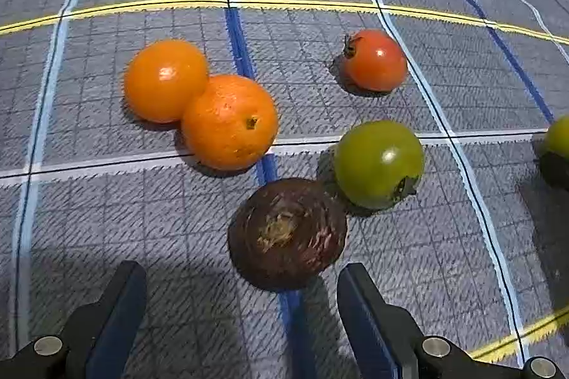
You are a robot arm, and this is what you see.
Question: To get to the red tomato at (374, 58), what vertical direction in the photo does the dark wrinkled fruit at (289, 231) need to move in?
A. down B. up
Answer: B

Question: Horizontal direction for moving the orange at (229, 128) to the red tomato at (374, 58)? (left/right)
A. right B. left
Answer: A

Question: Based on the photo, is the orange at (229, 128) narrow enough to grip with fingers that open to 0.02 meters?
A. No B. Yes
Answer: A

